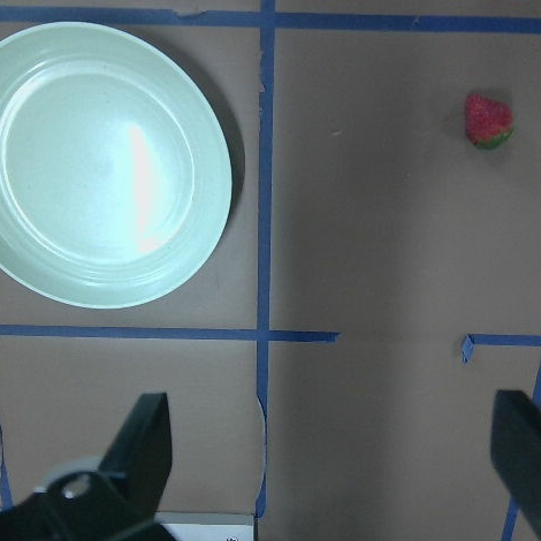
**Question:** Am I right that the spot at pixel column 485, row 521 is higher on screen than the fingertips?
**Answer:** no

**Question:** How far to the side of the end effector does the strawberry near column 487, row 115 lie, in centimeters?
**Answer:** right: 11.5

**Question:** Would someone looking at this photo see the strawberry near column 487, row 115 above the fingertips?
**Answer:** yes

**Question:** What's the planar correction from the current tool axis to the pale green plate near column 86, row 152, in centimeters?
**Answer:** left: 16.4 and up: 7.7

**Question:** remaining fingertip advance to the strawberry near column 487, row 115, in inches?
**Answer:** 9.1

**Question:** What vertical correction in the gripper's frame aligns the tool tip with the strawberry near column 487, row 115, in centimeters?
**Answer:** up: 10.1

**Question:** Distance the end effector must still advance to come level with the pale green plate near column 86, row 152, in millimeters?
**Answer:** 246

